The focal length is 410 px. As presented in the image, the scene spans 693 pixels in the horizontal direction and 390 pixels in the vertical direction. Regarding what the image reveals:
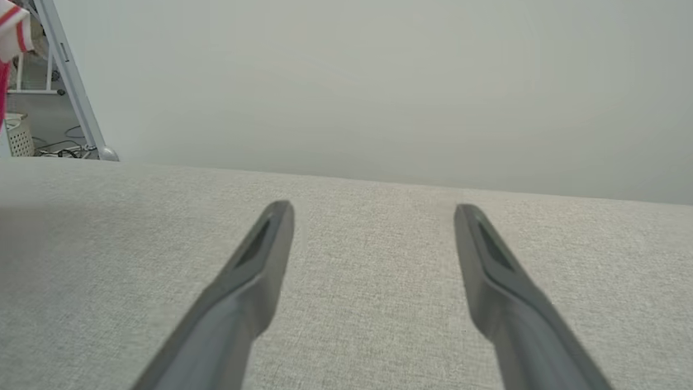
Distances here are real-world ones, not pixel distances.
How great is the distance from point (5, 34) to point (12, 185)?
9.84 inches

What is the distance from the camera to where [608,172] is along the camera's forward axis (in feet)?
1.77

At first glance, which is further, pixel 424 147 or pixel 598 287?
pixel 424 147

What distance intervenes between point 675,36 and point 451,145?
293 mm

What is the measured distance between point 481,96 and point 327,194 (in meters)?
0.28

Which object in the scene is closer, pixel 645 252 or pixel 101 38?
pixel 645 252

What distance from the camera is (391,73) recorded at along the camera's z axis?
566mm

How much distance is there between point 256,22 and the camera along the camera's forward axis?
0.59 m

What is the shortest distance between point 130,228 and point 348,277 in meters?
0.20

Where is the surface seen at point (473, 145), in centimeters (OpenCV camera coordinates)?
(18.5, -7.2, 58.1)

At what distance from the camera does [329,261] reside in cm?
30.9

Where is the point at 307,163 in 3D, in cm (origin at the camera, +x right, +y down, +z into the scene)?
(-6.7, -5.5, 69.5)

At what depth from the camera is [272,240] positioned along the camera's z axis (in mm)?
93

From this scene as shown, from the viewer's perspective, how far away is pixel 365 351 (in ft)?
0.79

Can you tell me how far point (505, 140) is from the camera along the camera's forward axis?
0.56 metres

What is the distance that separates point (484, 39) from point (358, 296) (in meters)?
0.39

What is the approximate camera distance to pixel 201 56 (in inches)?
25.76

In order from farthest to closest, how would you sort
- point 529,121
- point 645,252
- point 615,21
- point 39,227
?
1. point 529,121
2. point 615,21
3. point 39,227
4. point 645,252

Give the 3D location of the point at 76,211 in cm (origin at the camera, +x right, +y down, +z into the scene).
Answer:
(-25.8, 1.6, 39.0)

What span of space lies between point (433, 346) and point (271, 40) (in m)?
0.51

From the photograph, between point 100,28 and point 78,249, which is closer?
point 78,249

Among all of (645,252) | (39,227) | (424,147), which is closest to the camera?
(645,252)

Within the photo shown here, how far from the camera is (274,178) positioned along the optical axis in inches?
17.65
